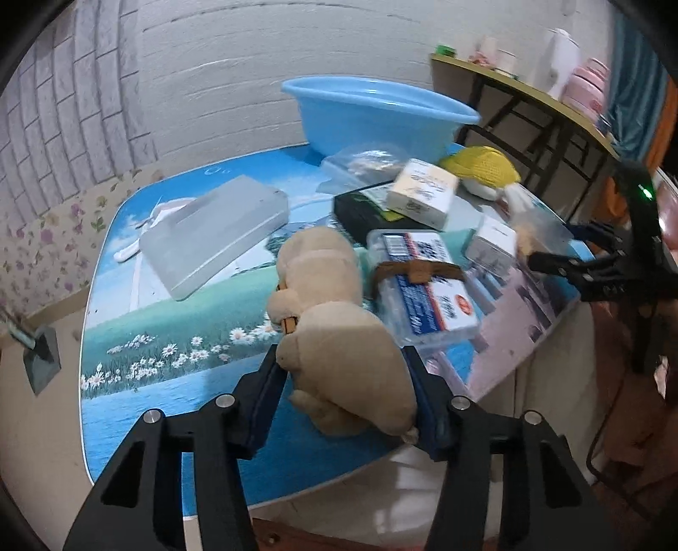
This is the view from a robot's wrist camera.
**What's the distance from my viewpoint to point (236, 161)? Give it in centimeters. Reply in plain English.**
The distance from the camera to point (236, 161) comes out to 29.4 centimeters.

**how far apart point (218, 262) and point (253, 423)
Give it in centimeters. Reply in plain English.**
As the crow flies, point (218, 262) to point (253, 423) is 12.8 centimeters.

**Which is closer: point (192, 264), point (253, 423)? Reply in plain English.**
Between point (192, 264) and point (253, 423), the one more in the foreground is point (253, 423).

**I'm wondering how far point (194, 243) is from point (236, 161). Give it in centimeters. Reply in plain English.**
Point (236, 161) and point (194, 243) are 19.8 centimeters apart.

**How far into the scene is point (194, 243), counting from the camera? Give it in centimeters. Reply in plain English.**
Looking through the camera, point (194, 243) is about 15.2 centimeters away.

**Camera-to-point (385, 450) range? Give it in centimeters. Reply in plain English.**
From the viewpoint of this photo, point (385, 450) is 10.9 centimeters away.

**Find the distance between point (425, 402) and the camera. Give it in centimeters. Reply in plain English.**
Along the camera's viewing axis, point (425, 402) is 7.7 centimeters out.

